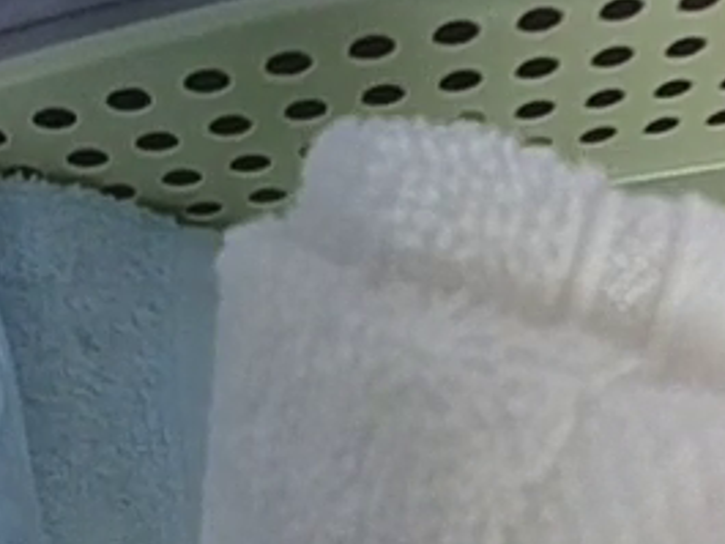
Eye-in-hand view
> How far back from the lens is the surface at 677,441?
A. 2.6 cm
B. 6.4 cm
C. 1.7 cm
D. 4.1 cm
B. 6.4 cm
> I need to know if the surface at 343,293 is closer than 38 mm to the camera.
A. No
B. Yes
A. No
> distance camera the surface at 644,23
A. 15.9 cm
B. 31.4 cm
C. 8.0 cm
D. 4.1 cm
A. 15.9 cm
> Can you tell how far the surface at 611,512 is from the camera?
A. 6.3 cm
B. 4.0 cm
A. 6.3 cm
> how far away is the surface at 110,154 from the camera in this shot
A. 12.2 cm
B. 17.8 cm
B. 17.8 cm
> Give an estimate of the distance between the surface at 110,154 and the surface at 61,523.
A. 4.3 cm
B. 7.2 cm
B. 7.2 cm
